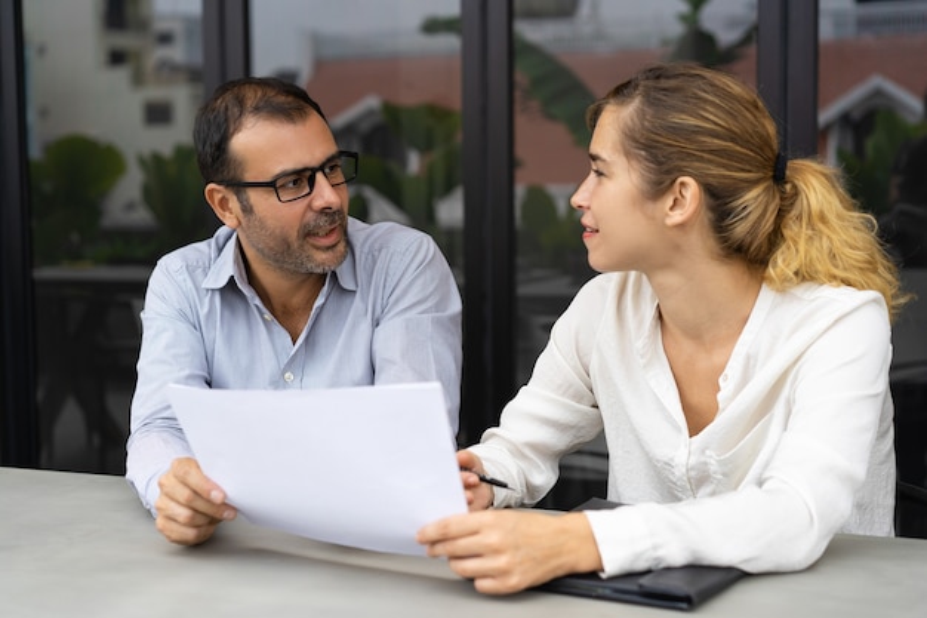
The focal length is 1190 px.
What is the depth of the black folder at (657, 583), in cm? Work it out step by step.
Endpoints: (539, 588), (745, 574)
Physical size ≈ 24.7 cm
Size in pixels = √((745 − 539)² + (588 − 574)²) = 206 px
Depth = focal length × physical size ÷ size in pixels = 1190 × 24.7 ÷ 206 = 142.7 cm
